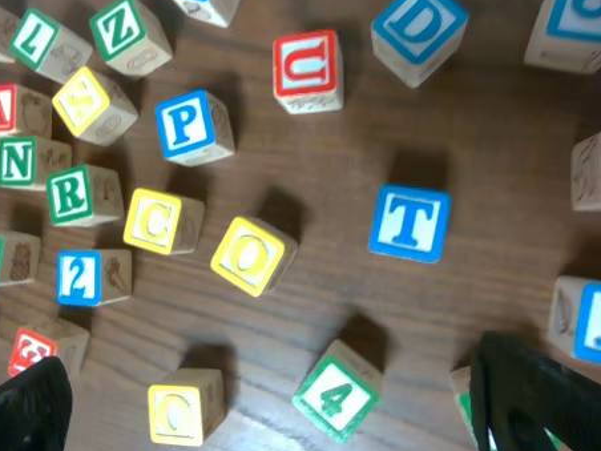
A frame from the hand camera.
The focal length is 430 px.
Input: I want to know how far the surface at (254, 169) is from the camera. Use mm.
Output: 241 mm from the camera.
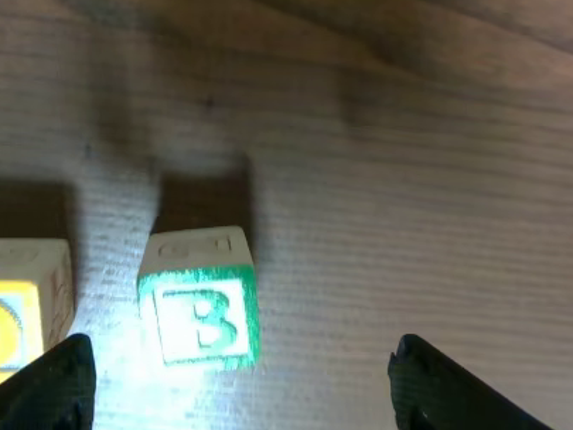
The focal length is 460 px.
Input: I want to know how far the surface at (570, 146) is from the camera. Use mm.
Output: 160 mm from the camera.
